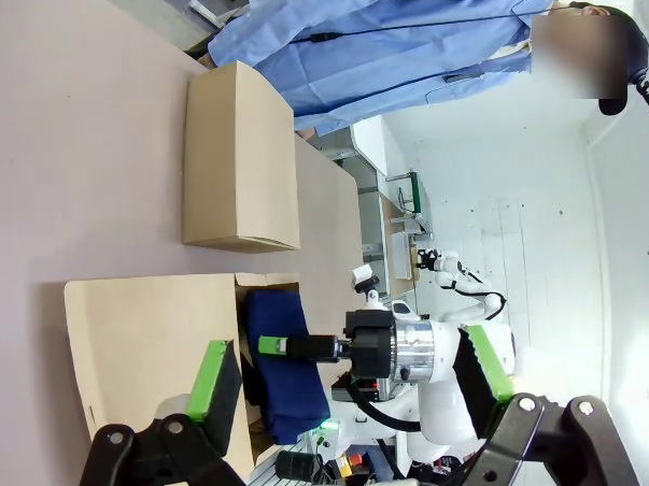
**Measure the straight-line distance from point (156, 169) to point (614, 243).
A) 6.0 ft
B) 1.4 ft
C) 12.5 ft
D) 2.9 ft**
C)

**Of point (156, 169) and point (614, 243), which lies nearer to the camera?
A) point (614, 243)
B) point (156, 169)**
B)

**What is the distance between point (521, 116) and point (419, 200), measured point to point?
A) 11.8 ft
B) 6.0 ft
C) 3.0 ft
D) 23.2 ft**
B)

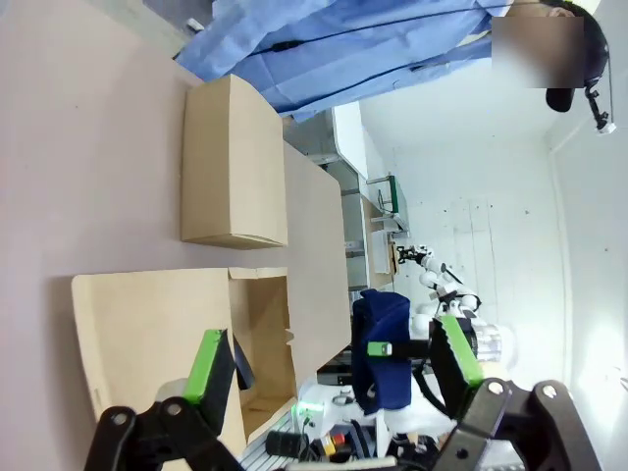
**Measure the straight-line distance from point (162, 179) to point (435, 129).
A) 19.4 ft
B) 10.8 ft
C) 34.7 ft
D) 6.0 ft**
B)

**Of point (175, 209) and point (601, 226), which lies nearer to the camera?
A) point (175, 209)
B) point (601, 226)**
A)

**What is the distance between point (395, 326) and point (175, 209), measured point to point?
A) 0.4 ft
B) 1.3 ft
C) 0.7 ft**
B)

